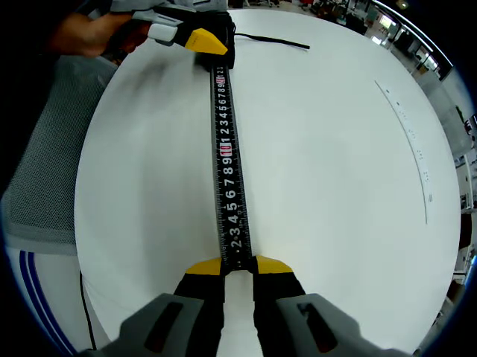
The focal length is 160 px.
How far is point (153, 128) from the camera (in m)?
0.159
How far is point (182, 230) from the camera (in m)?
0.132
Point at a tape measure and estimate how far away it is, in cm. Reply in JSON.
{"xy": [231, 204], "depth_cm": 11.6}
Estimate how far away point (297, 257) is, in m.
0.123
